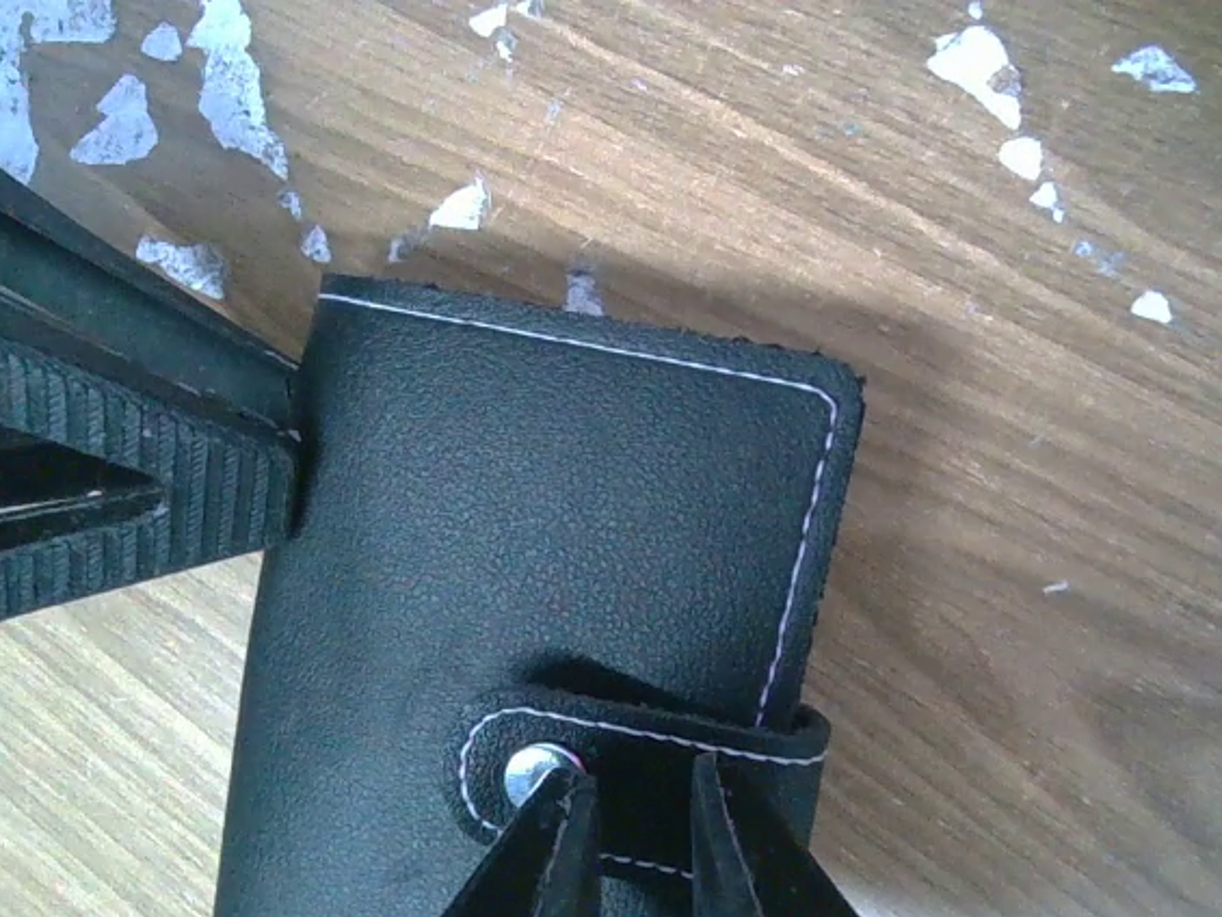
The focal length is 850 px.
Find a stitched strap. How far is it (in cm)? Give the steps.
Position in the image: (641, 751)
Endpoints: (629, 869), (642, 707)
Size in the image = sqrt((642 - 629)^2 + (869 - 707)^2) = 163 px
Real size: about 1.9 cm
Depth = focal length * real size / size in the image = 850 * 1.9 / 163 = 9.9 cm
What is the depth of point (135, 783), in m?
0.147
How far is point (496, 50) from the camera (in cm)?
11.9
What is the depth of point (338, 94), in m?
0.126
